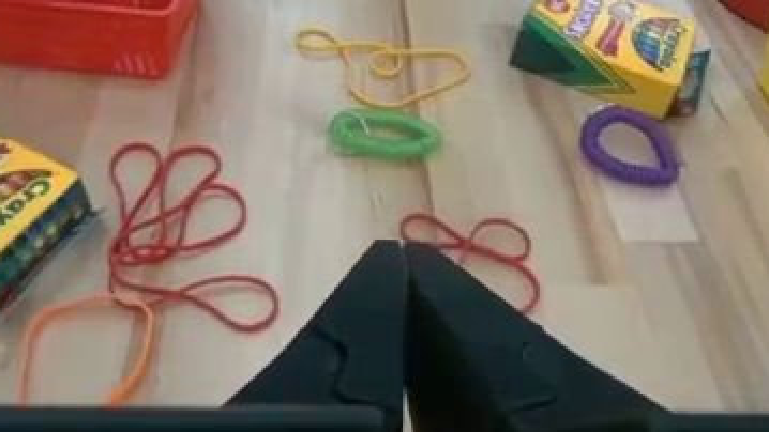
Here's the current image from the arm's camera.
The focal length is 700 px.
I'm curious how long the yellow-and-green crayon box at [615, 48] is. around 0.117 m
